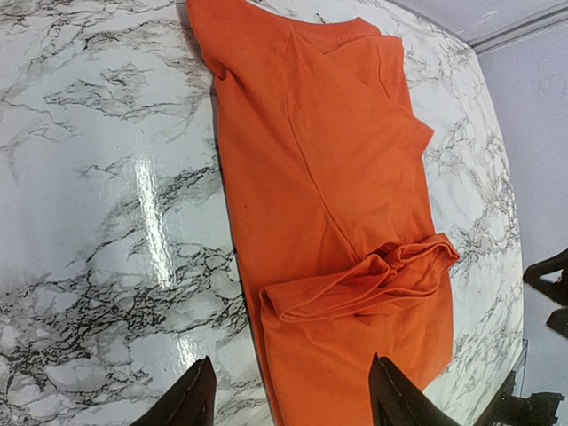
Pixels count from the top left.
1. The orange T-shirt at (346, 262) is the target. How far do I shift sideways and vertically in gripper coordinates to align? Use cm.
right: 4.1 cm, then down: 3.3 cm
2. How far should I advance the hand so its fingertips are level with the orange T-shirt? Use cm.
12.2 cm
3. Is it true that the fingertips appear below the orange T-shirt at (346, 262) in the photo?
yes
